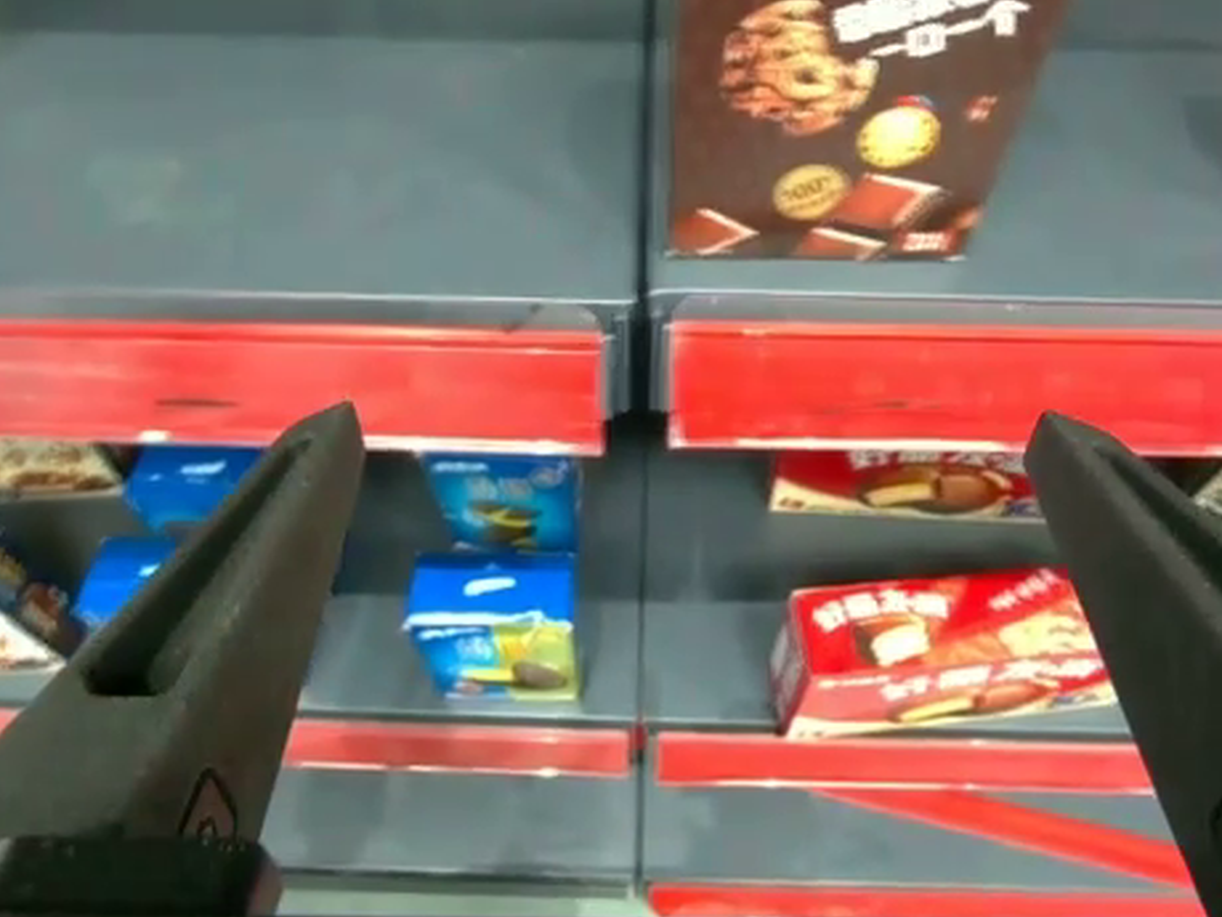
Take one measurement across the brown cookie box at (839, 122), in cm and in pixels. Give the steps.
True size ≈ 8.9 cm
Opposite edges: (673, 122), (1016, 122)
Apparent size = 1016 - 673 = 343 px
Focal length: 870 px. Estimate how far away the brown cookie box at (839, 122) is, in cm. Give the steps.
Distance = focal length * true size / apparent size = 870 * 8.9 / 343 = 22.6 cm
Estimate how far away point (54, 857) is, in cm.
6.1
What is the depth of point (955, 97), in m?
0.22
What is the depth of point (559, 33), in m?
0.36
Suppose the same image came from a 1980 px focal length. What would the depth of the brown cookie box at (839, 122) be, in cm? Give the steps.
Distance = focal length * true size / apparent size = 1980 * 8.9 / 343 = 51.4 cm
